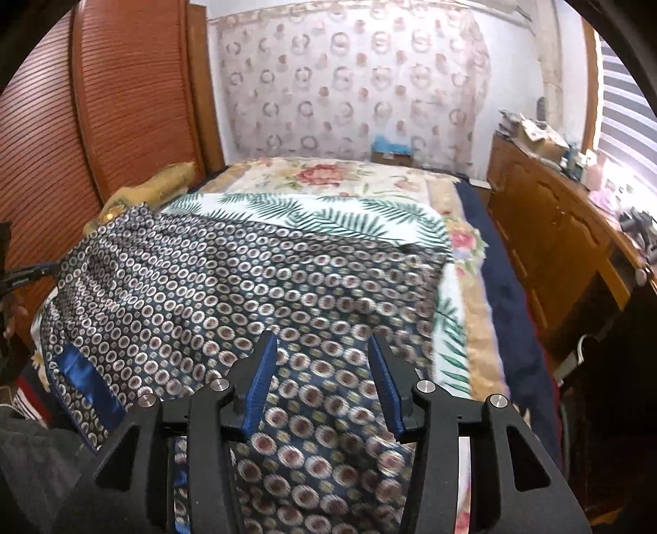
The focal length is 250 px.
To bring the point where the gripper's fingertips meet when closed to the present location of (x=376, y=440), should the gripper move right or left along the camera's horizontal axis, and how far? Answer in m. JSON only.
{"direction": "right", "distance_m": 0.036}

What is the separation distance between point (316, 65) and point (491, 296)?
2021mm

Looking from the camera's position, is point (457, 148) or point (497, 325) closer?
point (497, 325)

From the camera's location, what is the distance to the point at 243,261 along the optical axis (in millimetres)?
284

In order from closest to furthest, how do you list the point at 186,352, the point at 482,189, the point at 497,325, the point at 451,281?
the point at 186,352 < the point at 451,281 < the point at 497,325 < the point at 482,189

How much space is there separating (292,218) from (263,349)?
31.1 centimetres

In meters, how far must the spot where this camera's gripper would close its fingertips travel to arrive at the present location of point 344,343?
0.077

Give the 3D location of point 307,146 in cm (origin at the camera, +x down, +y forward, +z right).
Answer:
(-110.3, 200.9, -12.5)

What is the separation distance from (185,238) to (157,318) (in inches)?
5.68

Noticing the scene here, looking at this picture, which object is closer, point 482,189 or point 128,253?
point 128,253

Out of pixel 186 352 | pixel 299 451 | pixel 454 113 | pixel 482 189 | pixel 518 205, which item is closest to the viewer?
pixel 299 451

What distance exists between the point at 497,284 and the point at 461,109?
1666mm

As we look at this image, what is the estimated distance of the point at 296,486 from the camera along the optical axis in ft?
0.387

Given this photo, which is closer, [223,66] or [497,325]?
[497,325]

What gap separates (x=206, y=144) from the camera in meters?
1.289

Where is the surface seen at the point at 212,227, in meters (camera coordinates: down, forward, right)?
(-0.066, 0.342, -0.160)

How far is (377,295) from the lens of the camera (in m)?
0.224

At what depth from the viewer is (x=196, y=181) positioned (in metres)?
1.298

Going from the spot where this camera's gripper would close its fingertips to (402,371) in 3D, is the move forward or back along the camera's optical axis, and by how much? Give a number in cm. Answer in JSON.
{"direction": "back", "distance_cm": 4.1}

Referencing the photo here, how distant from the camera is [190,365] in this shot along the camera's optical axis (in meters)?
0.192

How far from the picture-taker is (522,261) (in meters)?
1.194

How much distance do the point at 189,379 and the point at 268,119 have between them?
89.72 inches

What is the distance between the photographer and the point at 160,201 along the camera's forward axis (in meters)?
0.451

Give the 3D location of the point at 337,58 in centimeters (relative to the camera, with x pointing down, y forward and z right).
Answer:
(-167.5, 144.9, 11.9)

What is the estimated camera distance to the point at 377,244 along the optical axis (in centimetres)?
28.2

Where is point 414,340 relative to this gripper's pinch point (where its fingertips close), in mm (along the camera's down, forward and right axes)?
(17, 57, 72)

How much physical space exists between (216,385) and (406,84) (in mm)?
2160
